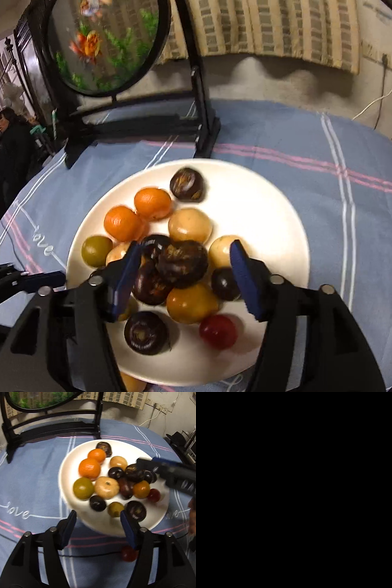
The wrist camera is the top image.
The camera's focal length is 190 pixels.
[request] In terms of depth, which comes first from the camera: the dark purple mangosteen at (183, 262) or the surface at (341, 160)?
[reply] the dark purple mangosteen at (183, 262)
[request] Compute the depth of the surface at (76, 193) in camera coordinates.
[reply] around 294 millimetres
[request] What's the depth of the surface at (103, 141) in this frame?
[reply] around 412 millimetres
